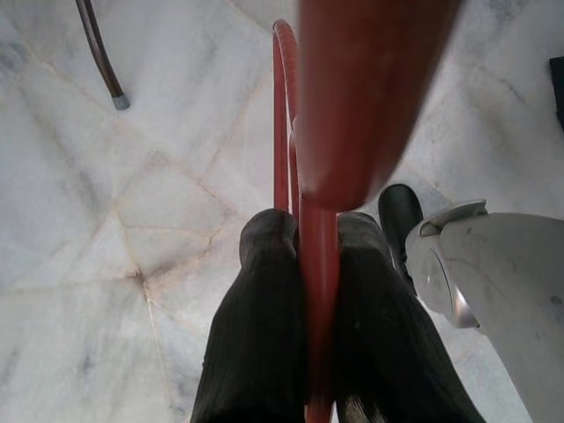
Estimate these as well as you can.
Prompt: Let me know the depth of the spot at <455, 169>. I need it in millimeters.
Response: 589 mm

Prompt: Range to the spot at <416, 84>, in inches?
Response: 2.7 in

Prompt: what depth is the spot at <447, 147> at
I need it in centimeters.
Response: 58.6 cm

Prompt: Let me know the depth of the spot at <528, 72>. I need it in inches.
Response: 22.2 in

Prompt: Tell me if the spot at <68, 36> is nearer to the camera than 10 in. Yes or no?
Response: no

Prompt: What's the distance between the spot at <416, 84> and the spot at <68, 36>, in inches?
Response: 29.6 in

